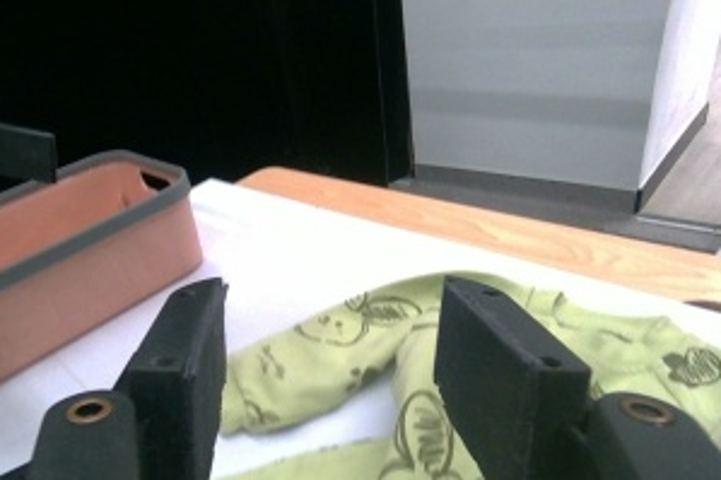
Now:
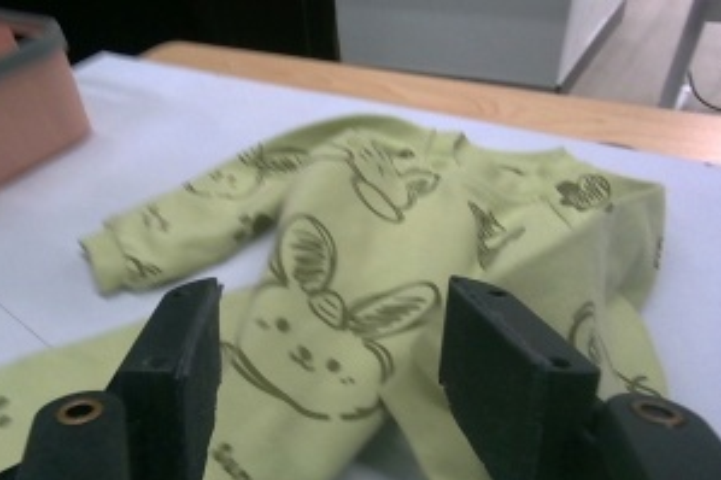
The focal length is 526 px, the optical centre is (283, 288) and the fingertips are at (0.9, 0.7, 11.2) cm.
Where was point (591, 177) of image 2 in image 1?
[700, 350]
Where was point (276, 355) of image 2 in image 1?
out of view
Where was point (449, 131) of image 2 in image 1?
[548, 290]
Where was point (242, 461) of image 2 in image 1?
out of view
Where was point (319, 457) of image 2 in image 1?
out of view
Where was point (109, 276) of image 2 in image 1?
[231, 419]
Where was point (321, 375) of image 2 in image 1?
out of view
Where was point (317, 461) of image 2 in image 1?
out of view
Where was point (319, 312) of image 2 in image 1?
out of view
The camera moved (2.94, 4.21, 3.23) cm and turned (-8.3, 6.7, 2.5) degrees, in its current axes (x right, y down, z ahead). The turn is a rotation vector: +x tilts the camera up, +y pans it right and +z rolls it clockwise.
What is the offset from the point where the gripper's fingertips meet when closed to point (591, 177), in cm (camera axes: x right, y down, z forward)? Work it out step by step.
In image 1: (700, 350)
Lens distortion: small
Without the rotation = (700, 350) rotated by (8.3, -6.7, -2.5) degrees = (607, 256)
Parallax in y = 256 - 177 = 79 px
Pixels from centre = 256 - 288 = -32 px
Depth = (focal length · move down - pixels from centre · move ahead) / parallax = (526 · 4.21 - (-32) · 3.23) / 79 = (2214.46 - (-103.36)) / 79 = 2317.82 / 79 = 29.3 cm
Right of the camera ≈ 17.4 cm
Down from the camera ≈ -6.2 cm
Offset = (right, down, depth) - fingertips = (17.4, -6.2, 29.3) - (0.9, 0.7, 11.2) = (16.5, -6.9, 18.1) cm
Would the fingertips close on that exact spot? no
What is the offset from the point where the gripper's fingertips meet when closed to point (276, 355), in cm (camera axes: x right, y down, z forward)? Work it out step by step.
In image 1: out of view, so can't triangulate
Depth ≈ 18.3 cm
Right of the camera = (x - centre x) · depth / focal length = (276 - 283) · 18.3 / 526 = -0.2 cm
Down from the camera = (y - centre y) · depth / focal length = (355 - 288) · 18.3 / 526 = 2.3 cm
Offset = (right, down, depth) - fingertips = (-0.2, 2.3, 18.3) - (0.9, 0.7, 11.2) = (-1.1, 1.6, 7.1) cm
Would the fingertips close on that exact spot? no
